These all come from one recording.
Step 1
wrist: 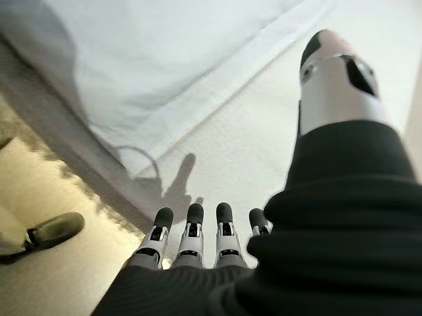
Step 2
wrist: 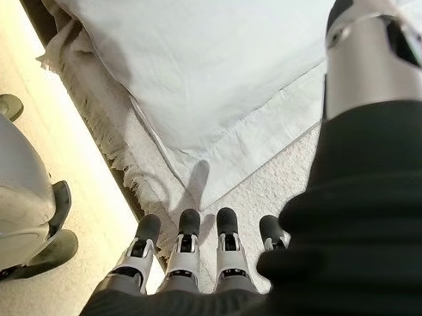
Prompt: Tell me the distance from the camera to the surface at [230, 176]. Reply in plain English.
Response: I'd say 0.330 m.

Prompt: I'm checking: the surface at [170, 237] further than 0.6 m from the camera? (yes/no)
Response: no

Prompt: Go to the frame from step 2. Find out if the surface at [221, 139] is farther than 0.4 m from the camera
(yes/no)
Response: no

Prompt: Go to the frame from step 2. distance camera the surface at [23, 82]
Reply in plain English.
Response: 0.591 m or so.

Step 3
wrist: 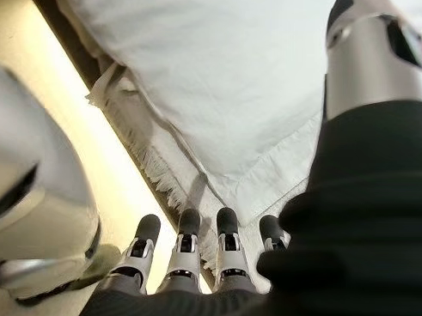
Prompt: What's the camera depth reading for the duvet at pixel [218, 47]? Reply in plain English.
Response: The depth is 0.340 m.

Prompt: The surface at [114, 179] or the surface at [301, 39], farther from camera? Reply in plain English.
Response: I'd go with the surface at [114, 179].

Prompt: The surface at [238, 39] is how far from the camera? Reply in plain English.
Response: Close to 0.334 m.

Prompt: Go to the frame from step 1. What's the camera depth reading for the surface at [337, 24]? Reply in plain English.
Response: Depth: 0.437 m.

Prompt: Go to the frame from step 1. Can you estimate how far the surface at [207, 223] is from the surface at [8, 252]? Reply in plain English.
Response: 0.513 m

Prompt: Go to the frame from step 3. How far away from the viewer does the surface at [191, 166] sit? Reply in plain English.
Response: Around 0.398 m.

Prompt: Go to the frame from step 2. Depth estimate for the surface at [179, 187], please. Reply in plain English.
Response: Looks like 0.340 m.

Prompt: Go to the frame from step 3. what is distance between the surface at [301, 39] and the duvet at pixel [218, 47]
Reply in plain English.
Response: ~0.103 m

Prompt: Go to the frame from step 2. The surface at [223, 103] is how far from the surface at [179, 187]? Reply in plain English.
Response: Around 0.122 m, point to point.

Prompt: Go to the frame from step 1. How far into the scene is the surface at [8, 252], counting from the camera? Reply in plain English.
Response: Approximately 0.482 m.

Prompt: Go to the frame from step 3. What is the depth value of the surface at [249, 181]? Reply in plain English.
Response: Roughly 0.378 m from the viewpoint.

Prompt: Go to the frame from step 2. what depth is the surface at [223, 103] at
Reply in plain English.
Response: It's about 0.328 m away.

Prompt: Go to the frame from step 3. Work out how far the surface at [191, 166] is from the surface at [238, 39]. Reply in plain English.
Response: Looks like 0.190 m.

